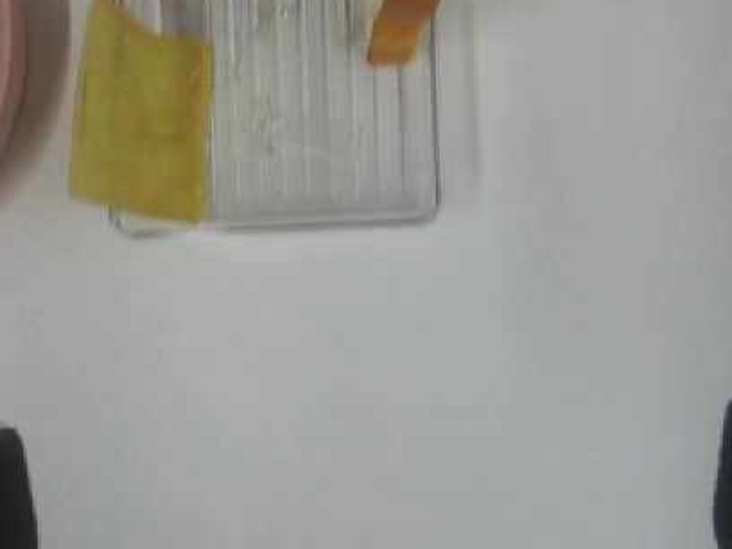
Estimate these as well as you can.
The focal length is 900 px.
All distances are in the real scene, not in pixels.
spatial distance pixel (261, 173) to pixel (641, 531) ... 22.6 cm.
dist pixel (74, 465) to pixel (189, 280) ... 10.0 cm.
pixel (189, 280) vs pixel (725, 512) closest ... Pixel (725, 512).
camera range to pixel (370, 515) ... 40.2 cm.
pixel (729, 69) distance from viewpoint ... 38.6 cm.
distance from pixel (370, 515) to pixel (729, 69) ... 24.9 cm.
pixel (74, 465) camera range ... 41.5 cm.
sensor-to-pixel (641, 531) distance ... 39.1 cm.
